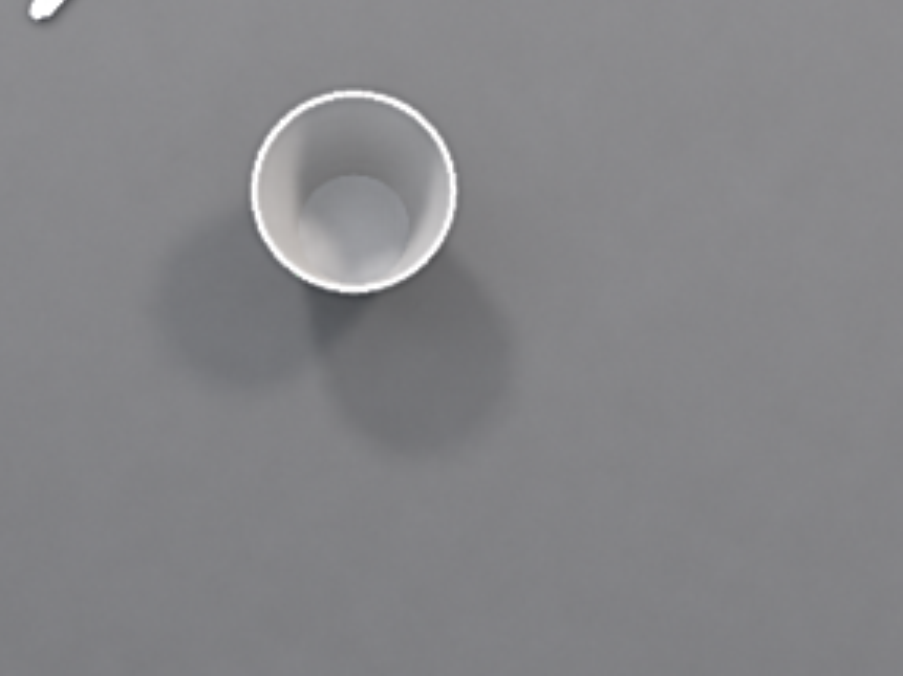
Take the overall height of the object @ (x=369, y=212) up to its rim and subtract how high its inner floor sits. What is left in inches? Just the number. 1.4
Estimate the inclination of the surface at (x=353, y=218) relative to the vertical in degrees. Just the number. 90
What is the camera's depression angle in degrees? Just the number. 79
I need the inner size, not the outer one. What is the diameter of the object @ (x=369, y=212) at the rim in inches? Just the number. 1.8
